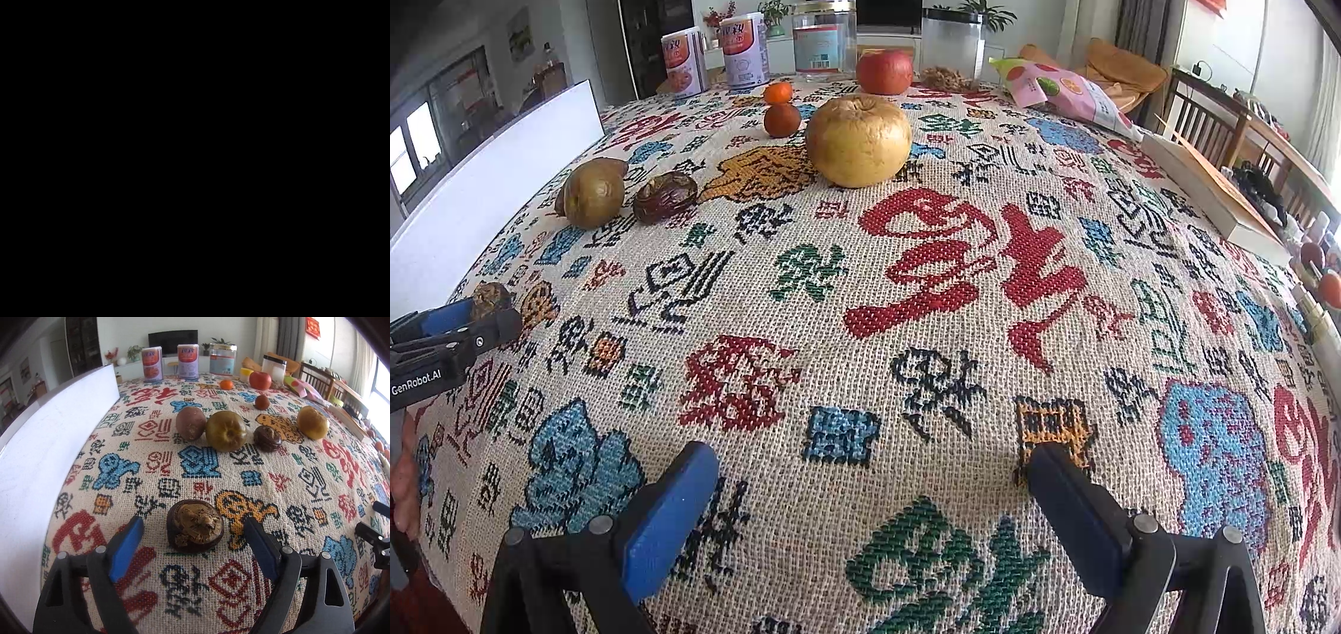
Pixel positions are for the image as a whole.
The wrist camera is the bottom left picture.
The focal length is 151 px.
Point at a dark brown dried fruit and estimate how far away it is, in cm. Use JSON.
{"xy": [195, 528], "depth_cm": 9.4}
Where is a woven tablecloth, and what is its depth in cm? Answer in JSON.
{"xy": [244, 473], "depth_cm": 15.6}
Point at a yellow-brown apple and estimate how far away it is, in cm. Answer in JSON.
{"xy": [313, 422], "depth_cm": 18.0}
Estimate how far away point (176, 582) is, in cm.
9.1
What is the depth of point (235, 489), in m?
0.143
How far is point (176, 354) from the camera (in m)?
2.029
